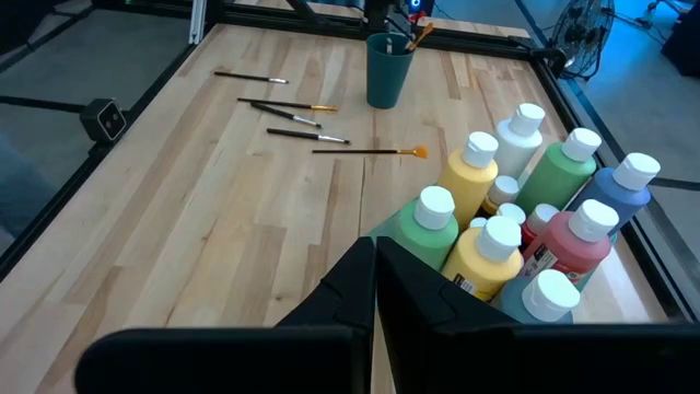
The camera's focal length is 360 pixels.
The spot at pixel (153, 268) closer than the spot at pixel (619, 203)? Answer yes or no.
=> No
which of the spot at pixel (224, 322) and the spot at pixel (293, 87) does the camera see from farther away
=> That's the spot at pixel (293, 87).
Give me the depth of the spot at pixel (24, 240). Report lengths in inches.
=> Estimated at 15.4 inches.
